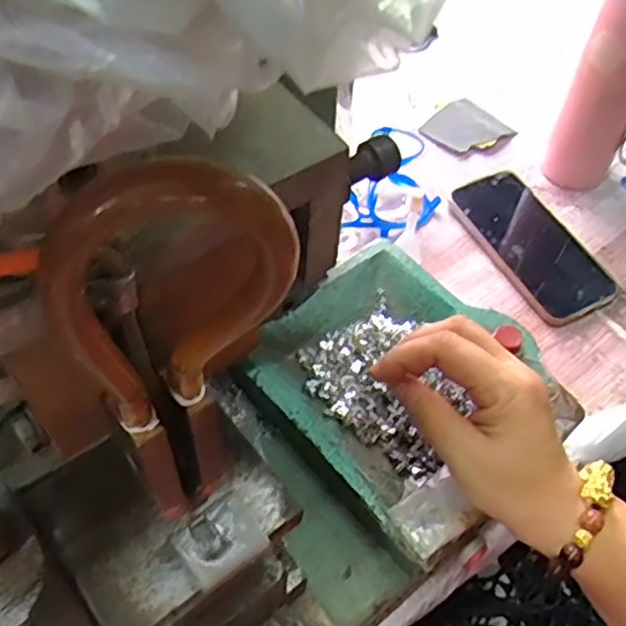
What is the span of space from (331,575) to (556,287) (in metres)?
0.314

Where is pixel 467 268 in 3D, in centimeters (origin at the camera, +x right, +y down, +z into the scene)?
(13.3, -3.8, 56.5)

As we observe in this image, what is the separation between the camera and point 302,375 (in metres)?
0.424

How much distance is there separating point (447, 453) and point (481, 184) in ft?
1.104

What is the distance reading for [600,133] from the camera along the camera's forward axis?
0.607 meters

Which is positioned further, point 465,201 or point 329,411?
point 465,201

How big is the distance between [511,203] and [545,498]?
1.087 feet

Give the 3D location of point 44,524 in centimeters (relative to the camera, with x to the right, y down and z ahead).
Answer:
(-9.5, 7.6, 24.2)

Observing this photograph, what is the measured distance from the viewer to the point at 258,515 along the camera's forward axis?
247mm

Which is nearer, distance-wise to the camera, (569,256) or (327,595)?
(327,595)

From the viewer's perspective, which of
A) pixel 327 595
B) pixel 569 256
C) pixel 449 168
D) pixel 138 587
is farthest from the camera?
pixel 449 168

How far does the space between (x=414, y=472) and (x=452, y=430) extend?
2.30 inches

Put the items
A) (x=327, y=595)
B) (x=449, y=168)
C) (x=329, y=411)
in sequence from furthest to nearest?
1. (x=449, y=168)
2. (x=329, y=411)
3. (x=327, y=595)

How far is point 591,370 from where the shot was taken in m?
0.510

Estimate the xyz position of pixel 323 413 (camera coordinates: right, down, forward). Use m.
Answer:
(0.007, 0.061, 0.403)

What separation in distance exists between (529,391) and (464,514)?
0.267ft

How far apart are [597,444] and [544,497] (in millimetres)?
164

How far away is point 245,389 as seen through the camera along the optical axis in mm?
429

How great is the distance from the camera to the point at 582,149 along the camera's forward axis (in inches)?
23.90

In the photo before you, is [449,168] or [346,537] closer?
[346,537]

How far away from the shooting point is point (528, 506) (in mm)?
330

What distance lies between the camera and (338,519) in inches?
15.28

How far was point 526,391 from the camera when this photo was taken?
0.330 metres
